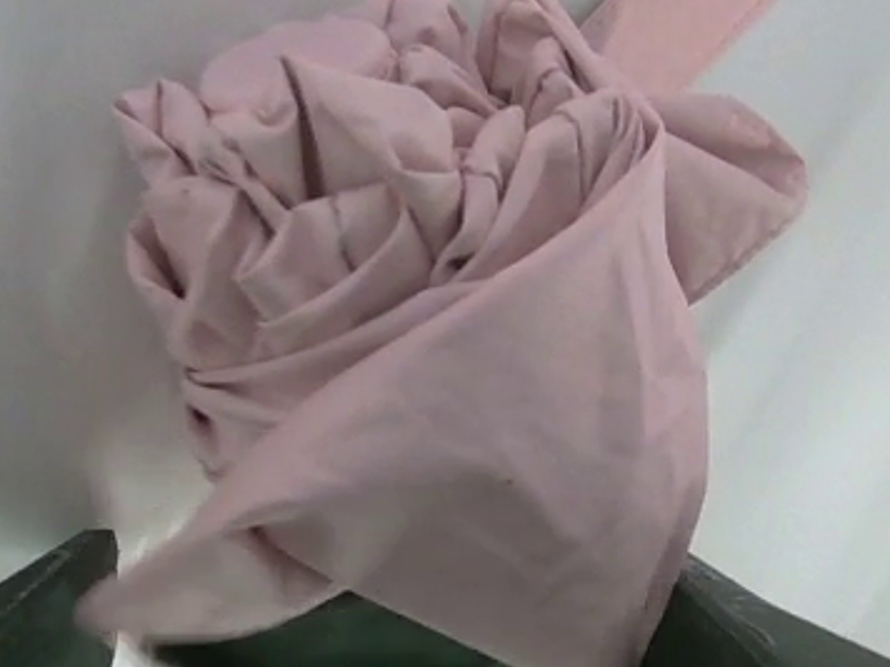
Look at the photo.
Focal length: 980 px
Input: Find the depth of the umbrella. Roughly is fine. Spell it out.
Output: one hundred six millimetres
Input: left/right distance from the fingertips to the umbrella
Roughly is fine. Spell it out.
Output: right by six millimetres
